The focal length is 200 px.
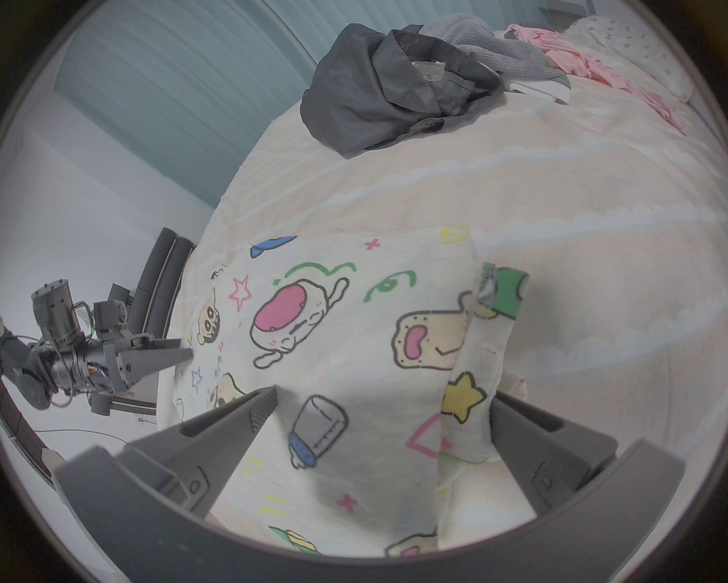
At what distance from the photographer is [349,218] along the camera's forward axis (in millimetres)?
168

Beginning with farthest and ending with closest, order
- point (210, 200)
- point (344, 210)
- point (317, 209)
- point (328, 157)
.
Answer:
point (210, 200) → point (328, 157) → point (317, 209) → point (344, 210)

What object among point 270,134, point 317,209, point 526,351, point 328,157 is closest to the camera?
point 526,351

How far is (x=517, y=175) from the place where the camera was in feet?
0.350

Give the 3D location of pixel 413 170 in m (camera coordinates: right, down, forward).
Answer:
(0.045, -0.108, 0.155)

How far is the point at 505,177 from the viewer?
111 mm

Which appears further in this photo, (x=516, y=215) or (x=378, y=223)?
(x=378, y=223)

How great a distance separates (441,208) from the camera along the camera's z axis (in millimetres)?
128

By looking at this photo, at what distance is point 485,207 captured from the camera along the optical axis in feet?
0.368

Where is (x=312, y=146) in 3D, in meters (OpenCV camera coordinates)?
(-0.091, -0.263, 0.297)

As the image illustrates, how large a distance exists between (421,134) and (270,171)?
337 millimetres

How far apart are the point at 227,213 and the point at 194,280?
0.180 meters

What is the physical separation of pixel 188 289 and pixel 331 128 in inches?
17.95

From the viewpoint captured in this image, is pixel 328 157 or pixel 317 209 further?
pixel 328 157

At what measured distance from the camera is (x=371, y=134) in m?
0.184

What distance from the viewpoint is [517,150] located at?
0.112m

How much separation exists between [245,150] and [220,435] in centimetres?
191.3

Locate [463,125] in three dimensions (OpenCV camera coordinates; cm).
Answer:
(10.3, -17.1, 15.0)

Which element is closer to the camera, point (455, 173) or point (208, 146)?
point (455, 173)

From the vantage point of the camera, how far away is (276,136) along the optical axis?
20.39 inches

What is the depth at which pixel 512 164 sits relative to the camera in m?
0.111

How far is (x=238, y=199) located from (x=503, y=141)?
518mm

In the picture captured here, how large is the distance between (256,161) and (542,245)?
27.59 inches
